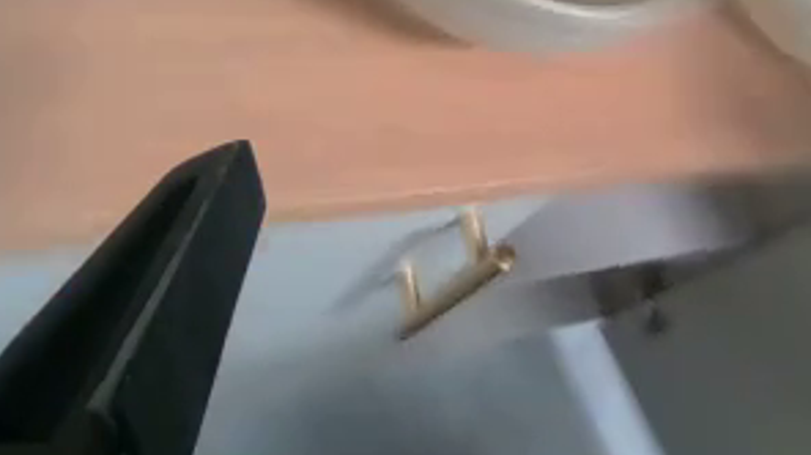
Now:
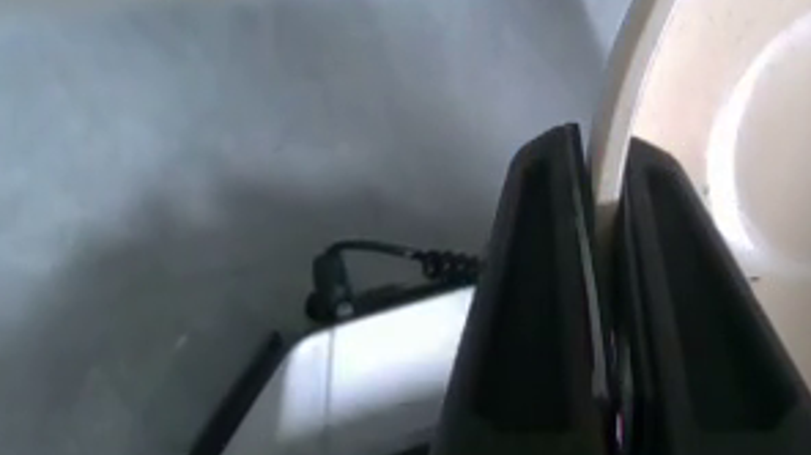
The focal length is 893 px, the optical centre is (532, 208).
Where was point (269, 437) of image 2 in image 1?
out of view
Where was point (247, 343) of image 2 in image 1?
out of view
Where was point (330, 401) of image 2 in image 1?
out of view
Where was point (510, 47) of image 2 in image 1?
[505, 412]
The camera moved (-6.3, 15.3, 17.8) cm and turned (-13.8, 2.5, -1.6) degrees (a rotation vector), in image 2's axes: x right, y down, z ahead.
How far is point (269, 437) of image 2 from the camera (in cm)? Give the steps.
In image 1: out of view, so can't triangulate
Estimated depth ~ 57.4 cm
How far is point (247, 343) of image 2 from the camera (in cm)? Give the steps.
In image 1: out of view, so can't triangulate
Estimated depth ~ 79.6 cm
